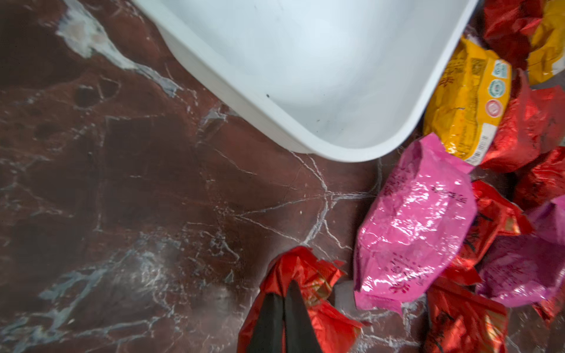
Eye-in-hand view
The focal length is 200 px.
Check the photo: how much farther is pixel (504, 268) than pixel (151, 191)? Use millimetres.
~73mm

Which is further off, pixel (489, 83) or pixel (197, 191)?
Pixel (489, 83)

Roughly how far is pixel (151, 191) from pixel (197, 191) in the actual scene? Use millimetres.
~27mm

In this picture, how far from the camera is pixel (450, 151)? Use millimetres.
~170mm

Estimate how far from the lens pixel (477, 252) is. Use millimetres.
~167mm

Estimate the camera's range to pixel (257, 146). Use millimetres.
~144mm

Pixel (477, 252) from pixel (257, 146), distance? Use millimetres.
~202mm

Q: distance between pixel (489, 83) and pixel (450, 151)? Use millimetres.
~68mm

